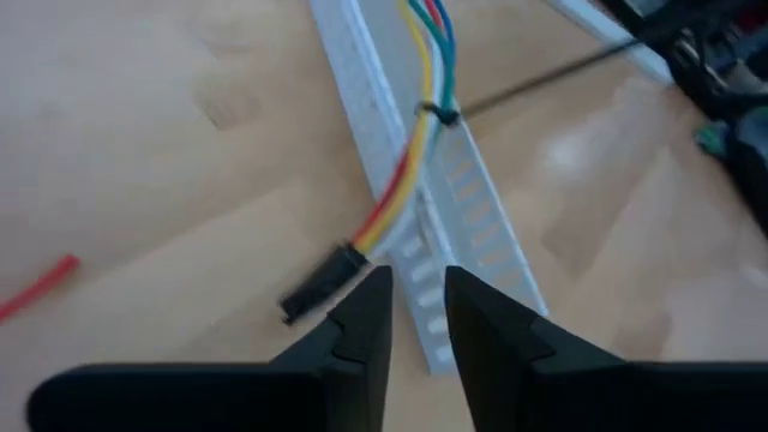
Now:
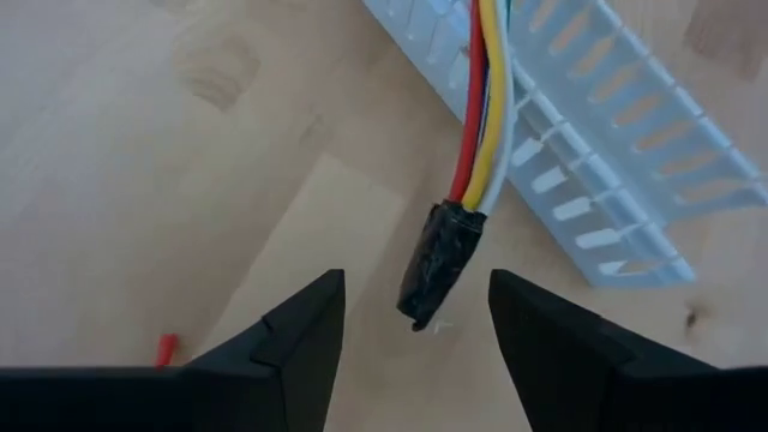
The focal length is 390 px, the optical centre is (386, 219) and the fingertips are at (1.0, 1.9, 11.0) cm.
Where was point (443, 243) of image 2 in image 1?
[333, 268]
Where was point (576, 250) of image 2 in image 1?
[426, 334]
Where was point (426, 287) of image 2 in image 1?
[307, 294]
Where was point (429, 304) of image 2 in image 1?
[302, 307]
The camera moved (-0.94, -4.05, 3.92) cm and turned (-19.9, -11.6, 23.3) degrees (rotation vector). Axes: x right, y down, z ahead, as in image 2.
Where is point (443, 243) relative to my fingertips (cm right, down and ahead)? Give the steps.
Same point in image 1: (333, 268)
Lens distortion: small
Corrected for the turn = (333, 268) rotated by (19.9, 11.6, -23.3) degrees = (407, 135)
Parallax in y = 135 − 243 = -108 px
Pixels from centre = 135 − 219 = -84 px
Depth = (focal length × move down − pixels from centre × move ahead) / parallax = (390 × (-4.05) − (-84) × 3.92) / (-108) = (-1579.5 − (-329.28)) / (-108) = -1250.22 / (-108) = 11.6 cm
Right of the camera = (x − centre x) × depth / focal length = (443 − 386) × 11.6 / 390 = 1.7 cm
Down from the camera = (y − centre y) × depth / focal length = (243 − 219) × 11.6 / 390 = 0.7 cm
Offset = (right, down, depth) − fingertips = (1.7, 0.7, 11.6) − (1.0, 1.9, 11.0) = (0.7, -1.2, 0.6) cm
Is that point where the fingertips would close? maybe
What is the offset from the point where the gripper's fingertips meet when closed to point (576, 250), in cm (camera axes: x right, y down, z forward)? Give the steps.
Same point in image 1: (426, 334)
Lens distortion: small
Corrected for the turn = (426, 334) rotated by (19.9, 11.6, -23.3) degrees = (521, 159)
Parallax in y = 159 − 250 = -91 px
Pixels from centre = 159 − 219 = -60 px
Depth = (focal length × move down − pixels from centre × move ahead) / parallax = (390 × (-4.05) − (-60) × 3.92) / (-91) = (-1579.5 − (-235.2)) / (-91) = -1344.3 / (-91) = 14.8 cm
Right of the camera = (x − centre x) × depth / focal length = (576 − 386) × 14.8 / 390 = 7.2 cm
Down from the camera = (y − centre y) × depth / focal length = (250 − 219) × 14.8 / 390 = 1.2 cm
Offset = (right, down, depth) − fingertips = (7.2, 1.2, 14.8) − (1.0, 1.9, 11.0) = (6.2, -0.7, 3.8) cm
Is that point where the fingertips would close? no
